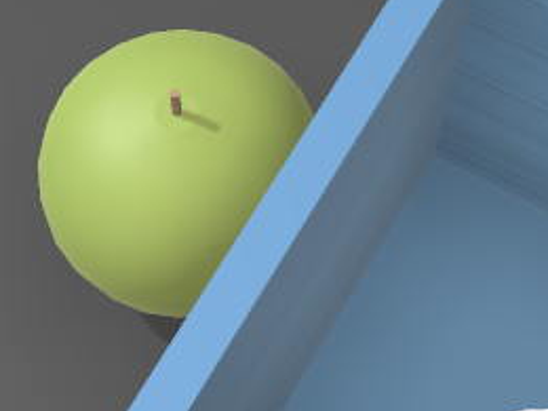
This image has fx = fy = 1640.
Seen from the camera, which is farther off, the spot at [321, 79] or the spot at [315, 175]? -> the spot at [321, 79]
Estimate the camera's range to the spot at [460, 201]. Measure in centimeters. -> 47.9 centimetres
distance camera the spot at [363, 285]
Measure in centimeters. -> 46.8 centimetres
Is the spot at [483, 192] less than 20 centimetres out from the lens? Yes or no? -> no
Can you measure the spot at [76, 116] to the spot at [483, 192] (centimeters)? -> 12.7 centimetres
